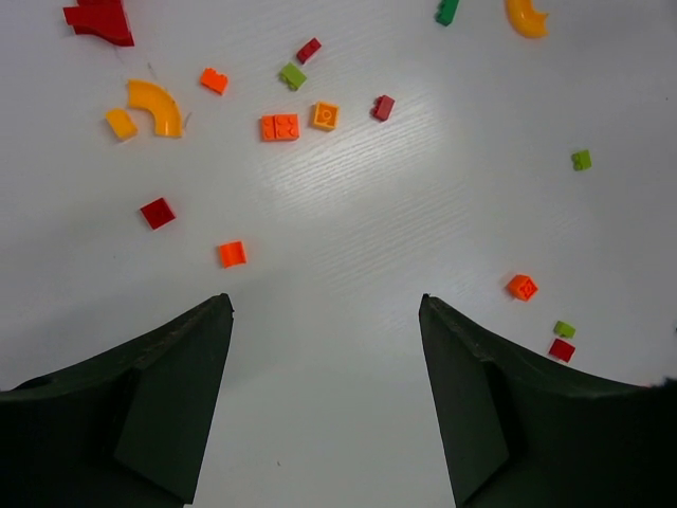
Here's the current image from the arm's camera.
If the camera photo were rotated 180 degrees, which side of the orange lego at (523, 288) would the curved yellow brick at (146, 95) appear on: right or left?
Right.
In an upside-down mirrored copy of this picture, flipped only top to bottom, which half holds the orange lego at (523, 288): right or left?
Right.
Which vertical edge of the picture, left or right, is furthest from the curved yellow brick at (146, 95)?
Right.
